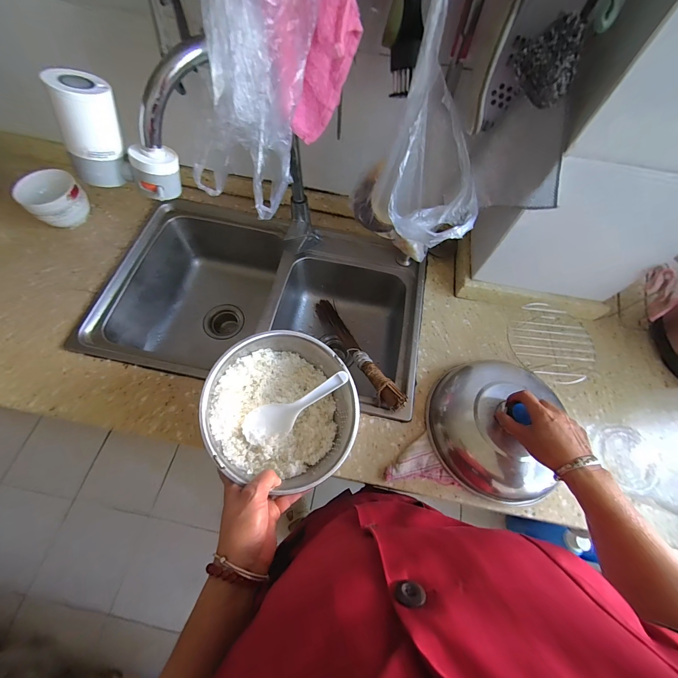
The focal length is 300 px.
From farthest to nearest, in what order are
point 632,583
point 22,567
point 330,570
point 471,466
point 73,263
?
1. point 22,567
2. point 73,263
3. point 471,466
4. point 632,583
5. point 330,570

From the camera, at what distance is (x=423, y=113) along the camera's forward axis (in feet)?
1.333

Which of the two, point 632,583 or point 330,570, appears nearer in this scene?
point 330,570

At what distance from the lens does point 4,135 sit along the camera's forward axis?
0.828 metres

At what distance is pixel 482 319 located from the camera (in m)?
0.683

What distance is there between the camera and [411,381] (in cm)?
59.6

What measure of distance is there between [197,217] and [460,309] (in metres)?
0.694

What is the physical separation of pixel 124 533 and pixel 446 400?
1.426 m

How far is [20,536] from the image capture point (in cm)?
118.7

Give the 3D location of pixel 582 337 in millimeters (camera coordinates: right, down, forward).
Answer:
(518, -3, 645)

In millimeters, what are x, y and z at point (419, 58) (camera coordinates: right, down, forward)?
(97, -337, 365)

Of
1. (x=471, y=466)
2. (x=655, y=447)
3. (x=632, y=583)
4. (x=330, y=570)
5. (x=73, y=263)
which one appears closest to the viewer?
(x=330, y=570)

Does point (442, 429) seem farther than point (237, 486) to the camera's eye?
Yes

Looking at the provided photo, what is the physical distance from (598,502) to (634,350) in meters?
0.499

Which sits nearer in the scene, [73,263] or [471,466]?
[471,466]

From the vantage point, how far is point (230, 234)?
0.872 m

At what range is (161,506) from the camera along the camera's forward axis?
1282mm

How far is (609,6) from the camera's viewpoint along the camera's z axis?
30.9 cm

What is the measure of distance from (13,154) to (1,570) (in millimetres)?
1444

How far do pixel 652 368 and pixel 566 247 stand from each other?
0.387 meters

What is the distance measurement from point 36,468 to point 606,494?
188.8 centimetres

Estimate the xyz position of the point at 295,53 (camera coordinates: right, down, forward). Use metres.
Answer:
(-0.047, -0.308, 0.328)

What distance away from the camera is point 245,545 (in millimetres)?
306
